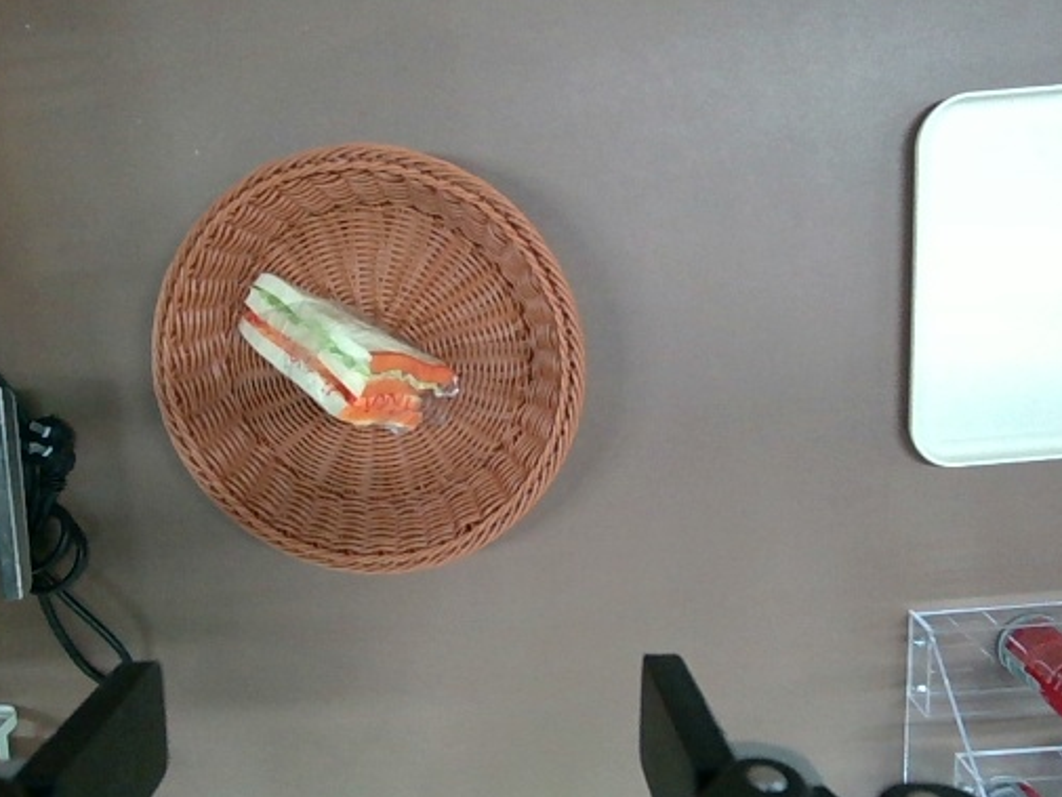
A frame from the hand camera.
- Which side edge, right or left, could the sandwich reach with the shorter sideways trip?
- Left
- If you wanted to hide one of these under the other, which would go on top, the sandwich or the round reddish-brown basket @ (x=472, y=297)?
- The round reddish-brown basket
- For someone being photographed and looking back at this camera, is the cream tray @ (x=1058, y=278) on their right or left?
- Left
